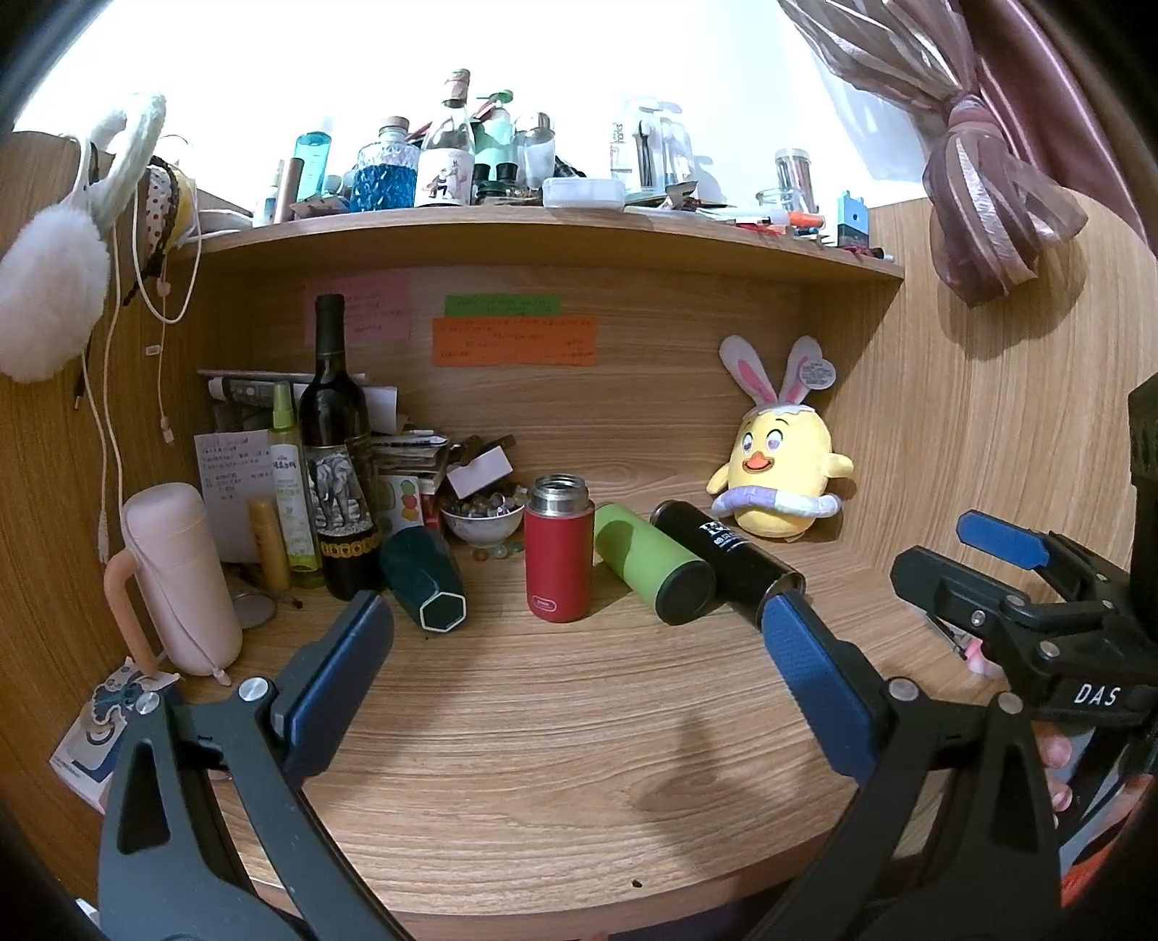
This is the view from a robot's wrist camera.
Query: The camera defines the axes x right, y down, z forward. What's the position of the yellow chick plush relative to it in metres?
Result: (0.246, 0.004, 0.509)
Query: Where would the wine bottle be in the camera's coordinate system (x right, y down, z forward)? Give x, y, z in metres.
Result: (-0.217, -0.003, 0.357)
